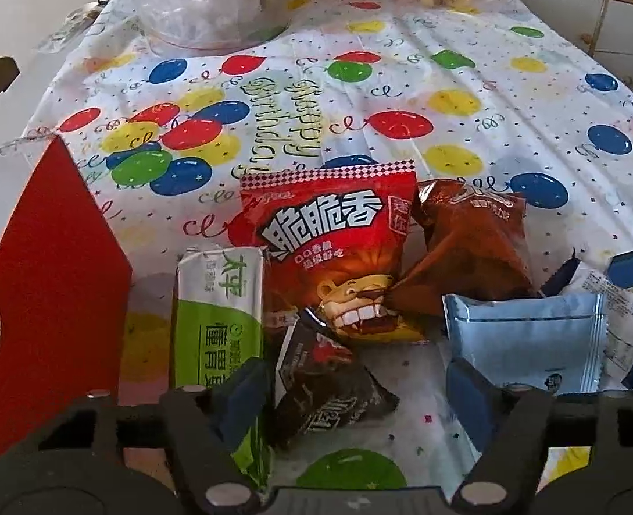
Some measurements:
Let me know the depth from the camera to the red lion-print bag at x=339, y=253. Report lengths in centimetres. The camera is 21 centimetres from the red lion-print bag at x=339, y=253.
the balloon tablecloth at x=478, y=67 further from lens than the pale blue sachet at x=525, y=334 yes
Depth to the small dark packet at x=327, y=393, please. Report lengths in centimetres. The camera is 17 centimetres from the small dark packet at x=327, y=393.
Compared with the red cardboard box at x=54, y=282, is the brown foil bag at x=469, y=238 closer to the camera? no
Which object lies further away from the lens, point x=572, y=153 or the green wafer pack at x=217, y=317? The farther one is point x=572, y=153.
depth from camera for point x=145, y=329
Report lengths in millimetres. 225 millimetres.
